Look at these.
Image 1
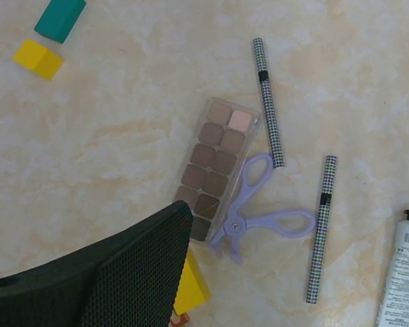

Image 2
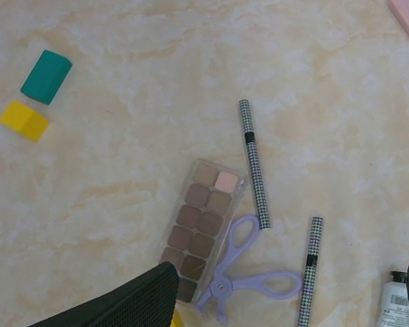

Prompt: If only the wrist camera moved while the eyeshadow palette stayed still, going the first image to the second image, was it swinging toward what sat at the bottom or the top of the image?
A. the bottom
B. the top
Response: B. the top

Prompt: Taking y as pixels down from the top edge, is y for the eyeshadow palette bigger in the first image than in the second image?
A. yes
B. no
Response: B. no

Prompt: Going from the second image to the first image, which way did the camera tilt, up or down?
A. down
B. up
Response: A. down

